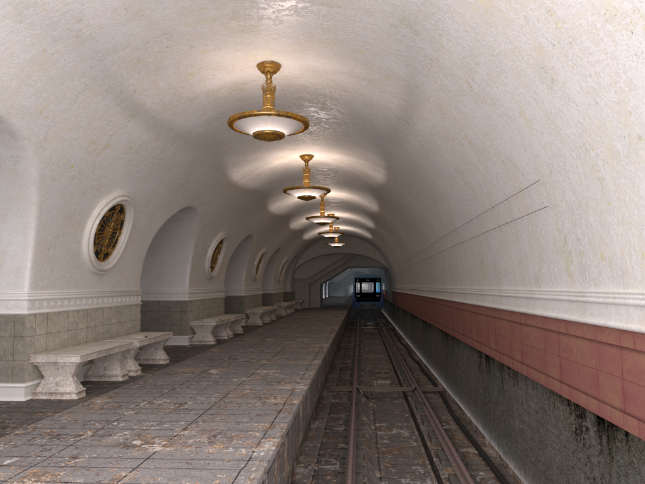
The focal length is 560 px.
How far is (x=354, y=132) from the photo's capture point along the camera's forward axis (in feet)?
30.7

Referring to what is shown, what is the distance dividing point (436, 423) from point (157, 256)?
23.4ft

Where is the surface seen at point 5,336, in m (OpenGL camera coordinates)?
(-3.63, -1.09, -6.40)

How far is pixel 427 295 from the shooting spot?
1472 cm

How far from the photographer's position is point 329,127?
951 centimetres

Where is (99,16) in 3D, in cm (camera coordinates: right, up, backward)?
(-201, 203, -502)

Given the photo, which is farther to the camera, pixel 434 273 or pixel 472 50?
pixel 434 273

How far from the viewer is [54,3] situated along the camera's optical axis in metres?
4.60

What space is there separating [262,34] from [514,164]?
3009 mm

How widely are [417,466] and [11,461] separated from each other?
512 centimetres

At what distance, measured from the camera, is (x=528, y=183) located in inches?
204

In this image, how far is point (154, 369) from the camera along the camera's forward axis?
864 cm

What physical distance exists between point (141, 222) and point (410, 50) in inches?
220

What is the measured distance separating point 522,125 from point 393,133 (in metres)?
3.77

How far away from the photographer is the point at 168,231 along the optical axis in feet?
39.7

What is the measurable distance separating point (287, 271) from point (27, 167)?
80.1 feet

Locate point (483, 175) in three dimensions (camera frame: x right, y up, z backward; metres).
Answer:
(1.85, 0.76, -6.43)

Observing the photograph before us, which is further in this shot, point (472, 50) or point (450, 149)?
point (450, 149)

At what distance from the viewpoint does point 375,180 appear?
1263 cm

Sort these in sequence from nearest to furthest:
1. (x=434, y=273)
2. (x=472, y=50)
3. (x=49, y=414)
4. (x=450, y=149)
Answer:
1. (x=472, y=50)
2. (x=49, y=414)
3. (x=450, y=149)
4. (x=434, y=273)

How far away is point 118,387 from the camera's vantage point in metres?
7.13

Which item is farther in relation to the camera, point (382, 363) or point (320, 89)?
point (382, 363)

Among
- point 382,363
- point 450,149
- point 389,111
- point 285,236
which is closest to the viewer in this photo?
point 450,149
